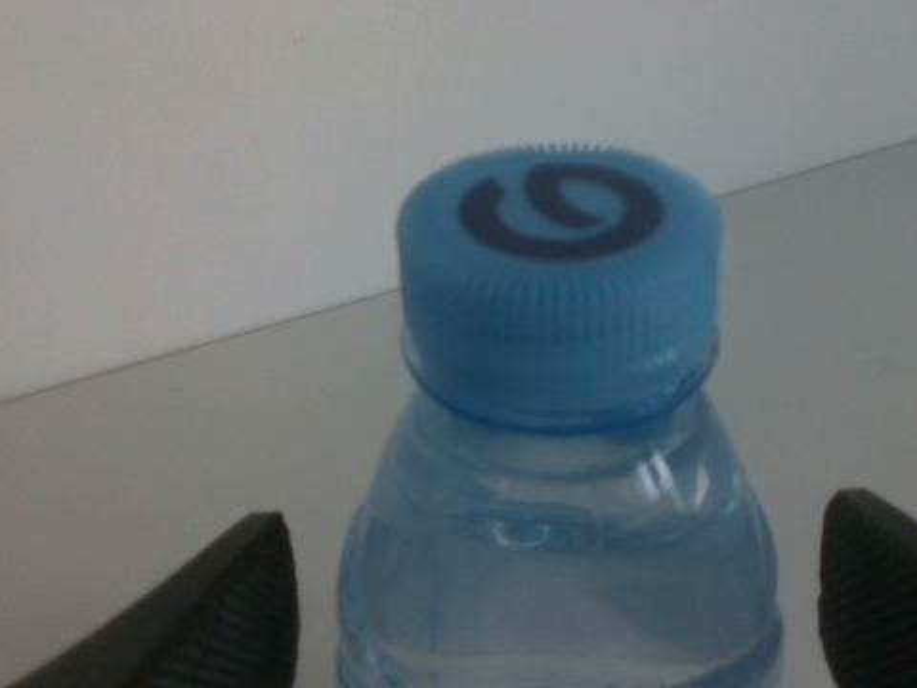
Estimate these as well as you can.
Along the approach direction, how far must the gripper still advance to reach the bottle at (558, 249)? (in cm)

About 25.9 cm, forward only.

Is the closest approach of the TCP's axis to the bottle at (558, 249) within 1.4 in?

yes

